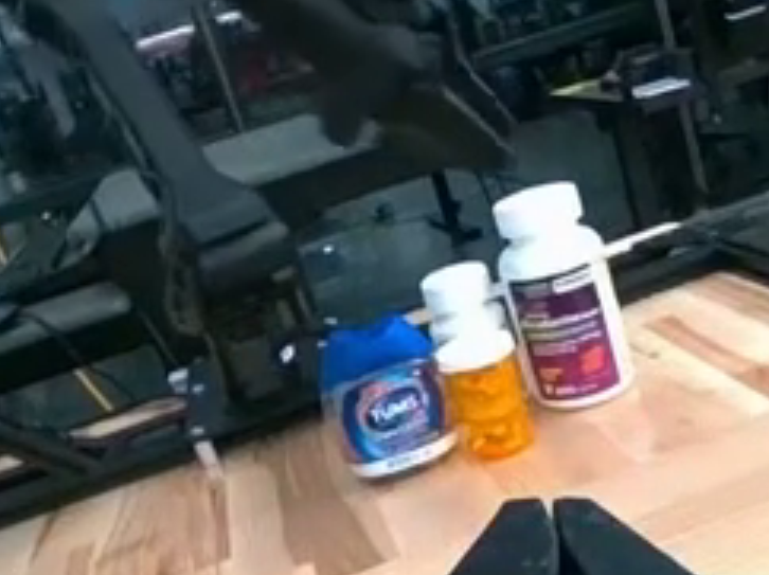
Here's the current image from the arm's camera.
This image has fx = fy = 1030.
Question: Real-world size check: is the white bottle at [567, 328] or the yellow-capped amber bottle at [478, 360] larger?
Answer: the white bottle

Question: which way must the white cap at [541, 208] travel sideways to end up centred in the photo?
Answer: left

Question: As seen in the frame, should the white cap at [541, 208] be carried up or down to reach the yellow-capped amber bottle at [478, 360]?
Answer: down

